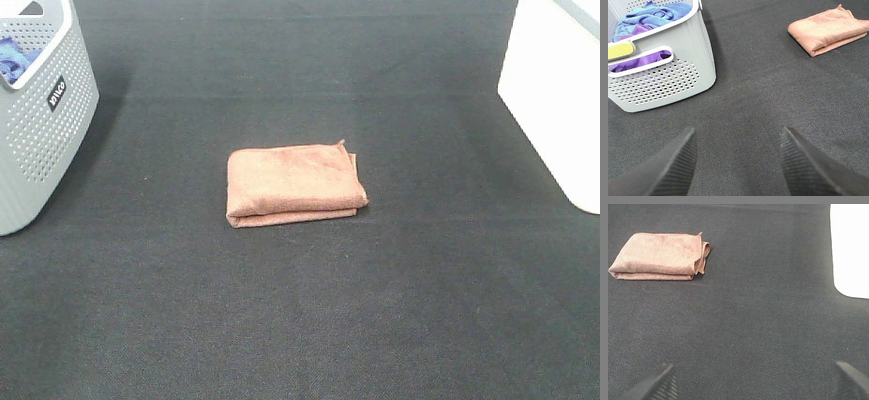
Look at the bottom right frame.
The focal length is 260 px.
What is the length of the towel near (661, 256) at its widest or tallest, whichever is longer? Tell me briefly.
The longest visible dimension of the towel near (661, 256) is 174mm.
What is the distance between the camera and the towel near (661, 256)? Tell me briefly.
The camera is separated from the towel near (661, 256) by 516mm.
